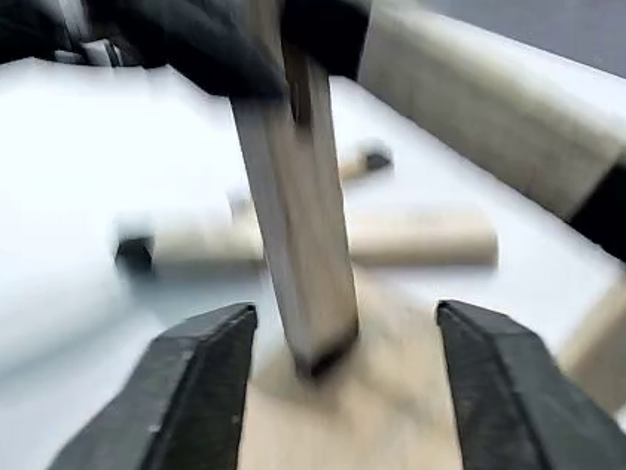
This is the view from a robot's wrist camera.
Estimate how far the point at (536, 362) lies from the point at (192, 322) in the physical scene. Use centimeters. 6cm.
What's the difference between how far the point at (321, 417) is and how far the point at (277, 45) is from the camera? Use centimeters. 5cm.
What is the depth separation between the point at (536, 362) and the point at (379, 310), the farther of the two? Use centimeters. 19cm.
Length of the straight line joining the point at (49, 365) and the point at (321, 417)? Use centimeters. 16cm.
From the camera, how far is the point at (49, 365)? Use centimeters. 27cm.
